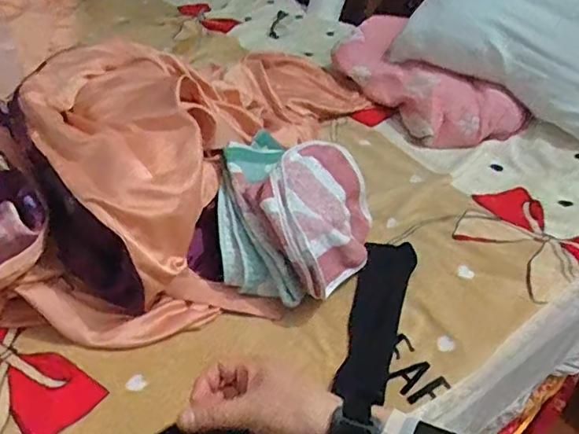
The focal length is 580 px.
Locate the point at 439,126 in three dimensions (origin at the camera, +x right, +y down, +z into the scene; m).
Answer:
(0.287, -0.174, 1.102)

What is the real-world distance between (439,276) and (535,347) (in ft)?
0.511

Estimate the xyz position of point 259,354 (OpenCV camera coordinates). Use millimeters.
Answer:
(-37, 168, 706)

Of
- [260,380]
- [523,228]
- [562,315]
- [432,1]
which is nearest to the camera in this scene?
[260,380]

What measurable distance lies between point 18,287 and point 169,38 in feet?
2.979

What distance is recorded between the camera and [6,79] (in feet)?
4.015

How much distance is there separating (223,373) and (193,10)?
127.5 cm

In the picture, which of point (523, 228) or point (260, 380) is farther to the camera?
point (523, 228)

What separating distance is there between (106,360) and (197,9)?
1118mm

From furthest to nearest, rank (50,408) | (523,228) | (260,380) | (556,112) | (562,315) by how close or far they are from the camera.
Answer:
(556,112) > (523,228) > (562,315) > (50,408) > (260,380)

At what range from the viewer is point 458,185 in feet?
3.235

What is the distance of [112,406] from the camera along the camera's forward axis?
661 millimetres

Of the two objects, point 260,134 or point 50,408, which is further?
point 260,134

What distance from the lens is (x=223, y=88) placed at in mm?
893

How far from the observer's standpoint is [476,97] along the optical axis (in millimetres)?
1033

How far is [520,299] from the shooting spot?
79.9 centimetres

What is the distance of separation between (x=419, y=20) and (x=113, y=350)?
3.113 feet

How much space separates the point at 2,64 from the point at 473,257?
102.9cm

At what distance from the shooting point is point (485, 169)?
1.018 m

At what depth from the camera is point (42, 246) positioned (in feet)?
2.309

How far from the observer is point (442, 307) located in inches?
30.34

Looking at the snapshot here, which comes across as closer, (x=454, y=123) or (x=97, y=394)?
(x=97, y=394)

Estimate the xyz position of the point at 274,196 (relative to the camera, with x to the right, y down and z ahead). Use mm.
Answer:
(-20, -27, 753)
